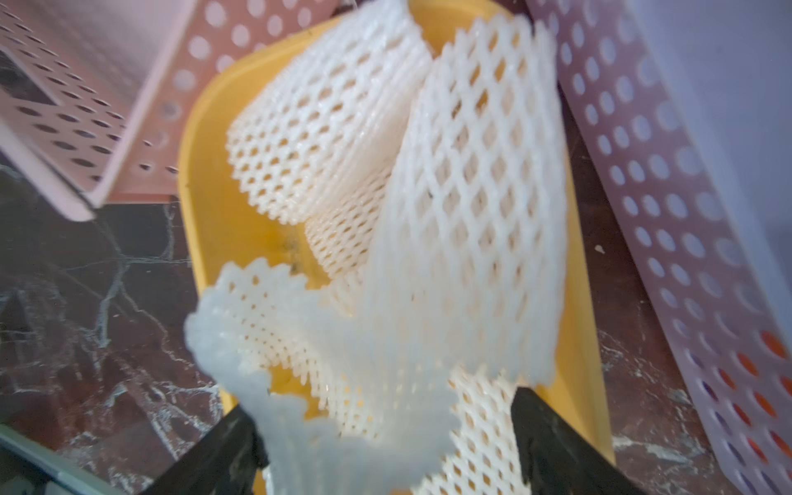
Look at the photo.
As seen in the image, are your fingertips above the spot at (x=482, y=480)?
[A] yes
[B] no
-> A
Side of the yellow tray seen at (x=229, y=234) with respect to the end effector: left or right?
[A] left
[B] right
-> A
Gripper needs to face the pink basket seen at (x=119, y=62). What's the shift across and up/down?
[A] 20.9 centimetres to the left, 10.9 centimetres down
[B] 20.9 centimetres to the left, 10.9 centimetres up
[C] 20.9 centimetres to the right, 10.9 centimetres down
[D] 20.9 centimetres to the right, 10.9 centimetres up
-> B
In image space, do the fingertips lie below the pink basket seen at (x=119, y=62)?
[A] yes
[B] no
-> A
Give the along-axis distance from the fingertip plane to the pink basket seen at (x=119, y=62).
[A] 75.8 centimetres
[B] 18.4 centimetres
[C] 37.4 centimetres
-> B
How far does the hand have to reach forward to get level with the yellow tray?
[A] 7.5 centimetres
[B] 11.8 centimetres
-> A
